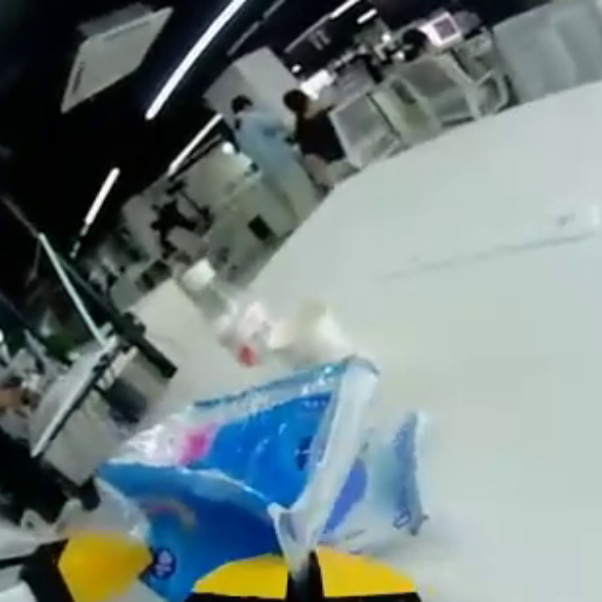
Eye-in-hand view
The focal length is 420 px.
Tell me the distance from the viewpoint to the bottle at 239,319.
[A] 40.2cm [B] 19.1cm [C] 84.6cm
A
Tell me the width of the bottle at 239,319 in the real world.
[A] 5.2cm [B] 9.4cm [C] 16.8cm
A
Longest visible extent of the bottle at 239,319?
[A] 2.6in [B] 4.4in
B
